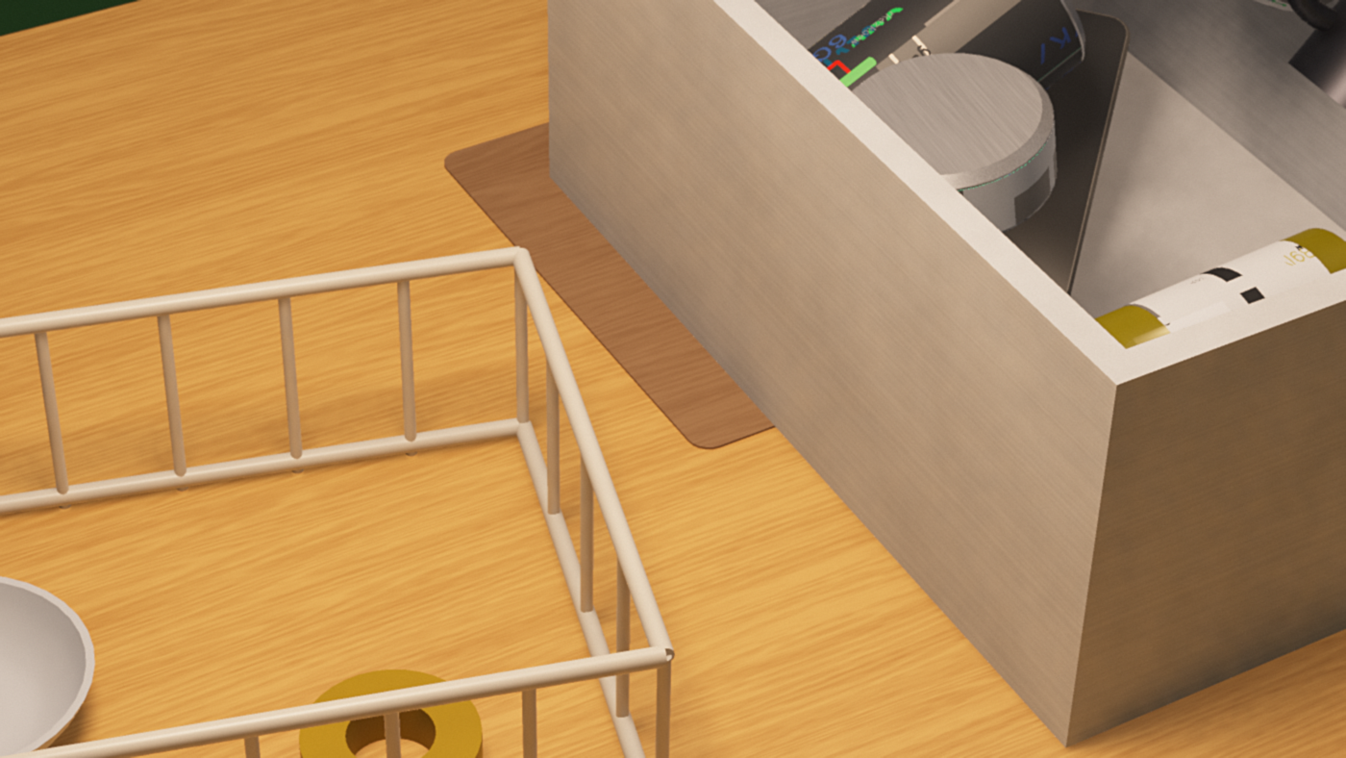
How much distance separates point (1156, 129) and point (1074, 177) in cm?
10.6

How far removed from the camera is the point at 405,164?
139.1 cm

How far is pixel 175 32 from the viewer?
1470 millimetres

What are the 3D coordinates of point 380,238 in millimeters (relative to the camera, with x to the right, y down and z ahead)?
(-128, -61, 1347)

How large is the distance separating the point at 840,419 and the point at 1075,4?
0.359 m

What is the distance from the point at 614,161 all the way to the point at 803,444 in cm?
16.2

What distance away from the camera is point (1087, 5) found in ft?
4.843

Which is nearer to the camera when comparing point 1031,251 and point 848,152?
point 848,152

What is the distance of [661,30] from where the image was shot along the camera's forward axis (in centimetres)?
123.2

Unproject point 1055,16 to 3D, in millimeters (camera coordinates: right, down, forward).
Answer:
(155, -147, 1252)

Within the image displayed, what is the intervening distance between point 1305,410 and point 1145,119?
0.373 m

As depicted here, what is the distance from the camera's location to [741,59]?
3.862 ft

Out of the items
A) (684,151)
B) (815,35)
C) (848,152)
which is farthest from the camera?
(815,35)

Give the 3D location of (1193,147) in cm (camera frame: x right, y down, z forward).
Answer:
(23.6, -10.5, 140.4)

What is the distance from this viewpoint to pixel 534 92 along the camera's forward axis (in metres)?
1.436

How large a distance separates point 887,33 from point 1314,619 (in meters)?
0.291

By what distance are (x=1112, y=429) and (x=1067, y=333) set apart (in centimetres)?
3.6

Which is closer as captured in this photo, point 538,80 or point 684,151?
point 684,151

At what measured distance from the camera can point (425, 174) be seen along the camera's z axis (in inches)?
54.51

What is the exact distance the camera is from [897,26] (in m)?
1.248

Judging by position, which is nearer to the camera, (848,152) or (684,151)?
(848,152)

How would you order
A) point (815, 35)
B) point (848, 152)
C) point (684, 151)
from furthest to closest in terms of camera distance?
point (815, 35) > point (684, 151) > point (848, 152)

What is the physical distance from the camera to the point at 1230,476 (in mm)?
1071
